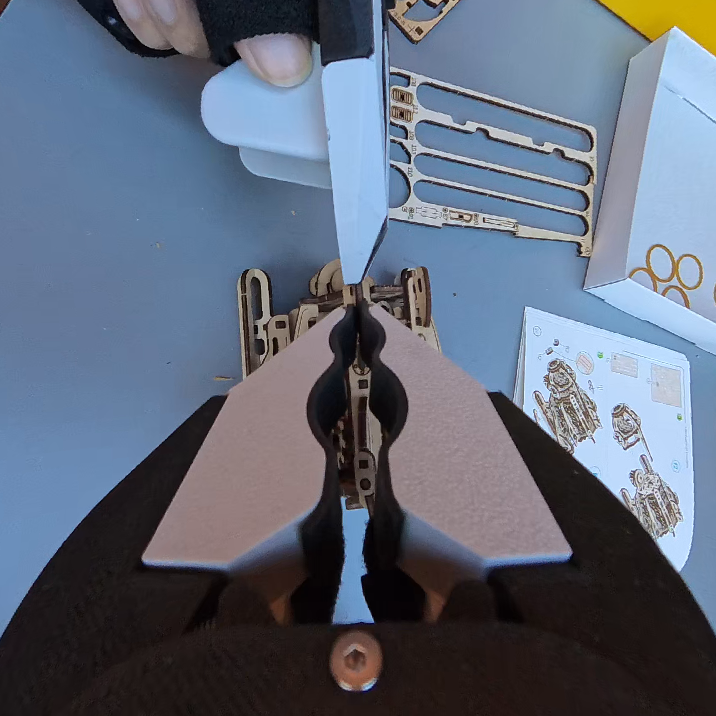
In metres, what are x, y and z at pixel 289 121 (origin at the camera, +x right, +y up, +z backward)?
(-0.022, 0.075, -0.141)

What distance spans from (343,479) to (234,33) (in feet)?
0.466

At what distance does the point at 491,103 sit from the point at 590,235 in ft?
0.352

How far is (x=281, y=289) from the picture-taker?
0.229 m

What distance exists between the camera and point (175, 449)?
0.275 ft

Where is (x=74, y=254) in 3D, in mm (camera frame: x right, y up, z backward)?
(-126, 46, -200)

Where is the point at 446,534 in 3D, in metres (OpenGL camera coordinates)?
(0.013, -0.027, -0.068)

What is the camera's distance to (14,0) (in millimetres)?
197

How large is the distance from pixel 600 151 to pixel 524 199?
8.3cm

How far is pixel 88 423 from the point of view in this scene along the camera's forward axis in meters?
0.198

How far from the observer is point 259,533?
0.226 ft

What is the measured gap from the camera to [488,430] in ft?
0.283

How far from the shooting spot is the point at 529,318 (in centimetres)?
27.6

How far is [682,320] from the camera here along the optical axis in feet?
0.966

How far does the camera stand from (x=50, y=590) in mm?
62
